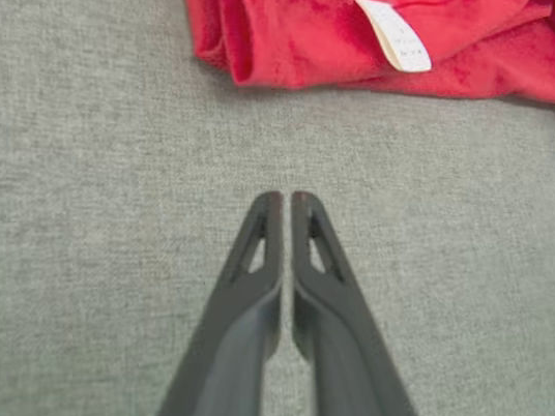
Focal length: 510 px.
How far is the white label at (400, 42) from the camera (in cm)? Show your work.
Physical size ≈ 2.9 cm
Edges: (378, 1), (416, 71)
Apparent size = √((416 - 378)² + (71 - 1)²) = 80 px
Distance from the camera = focal length · physical size / apparent size = 510 · 2.9 / 80 = 18.5 cm
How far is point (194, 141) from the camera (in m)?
0.147
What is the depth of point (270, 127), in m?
0.164
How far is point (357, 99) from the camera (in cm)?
19.3
